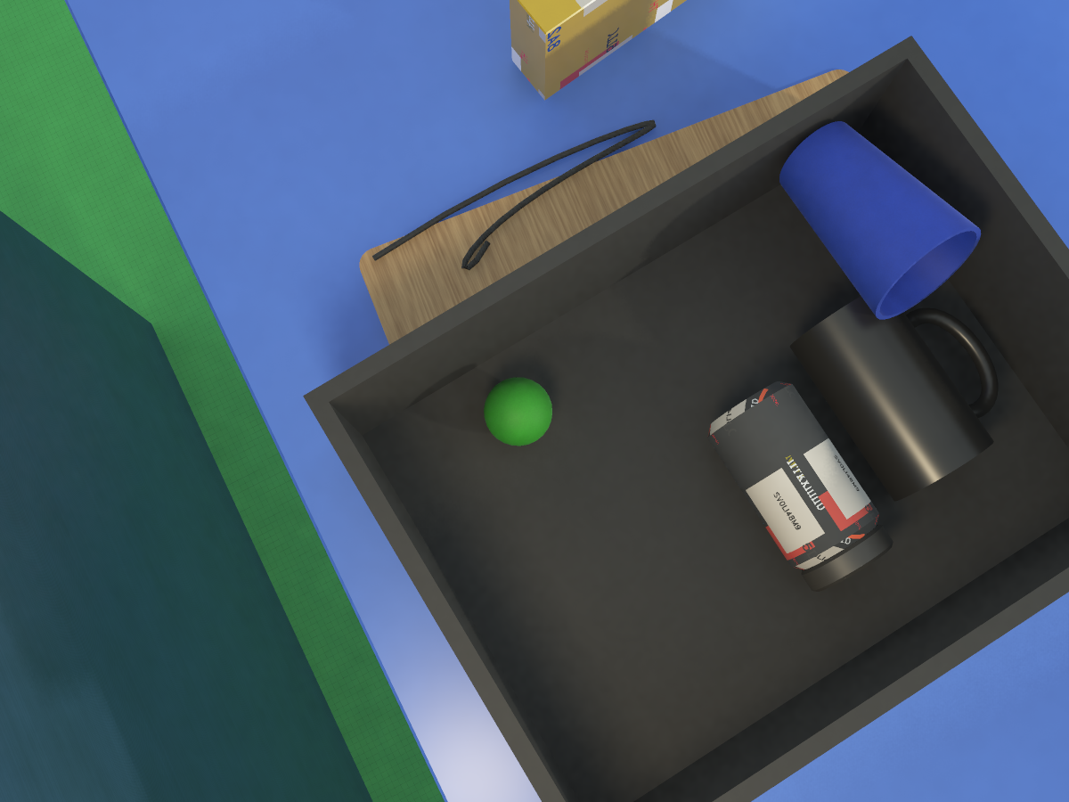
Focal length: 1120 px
<question>Is the ball at column 518, row 411 or is the point at column 428, row 776 the farther one from the camera?</question>
<answer>The point at column 428, row 776</answer>
<question>Is the point at column 494, row 550 or is the point at column 419, row 763 the farther one from the camera?</question>
<answer>The point at column 419, row 763</answer>
<question>Is the cup at column 876, row 218 or is the point at column 1054, row 126 the farther one from the camera?</question>
<answer>The point at column 1054, row 126</answer>
<question>I'm wondering how far the ball at column 518, row 411 is from the cup at column 876, row 218.</question>
<answer>About 23.3 cm</answer>
